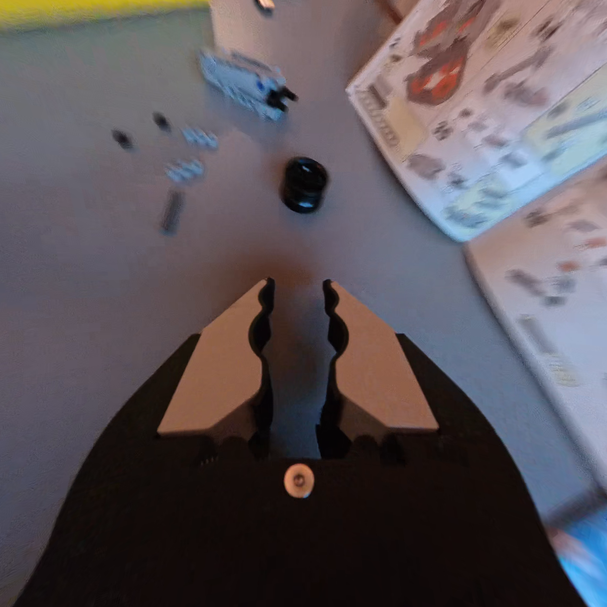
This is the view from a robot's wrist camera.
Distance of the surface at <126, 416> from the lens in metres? Roughly 0.066 metres.
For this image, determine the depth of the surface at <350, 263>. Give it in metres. I'd estimate 0.175 metres.
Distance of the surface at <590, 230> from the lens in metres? Looks like 0.141 metres.
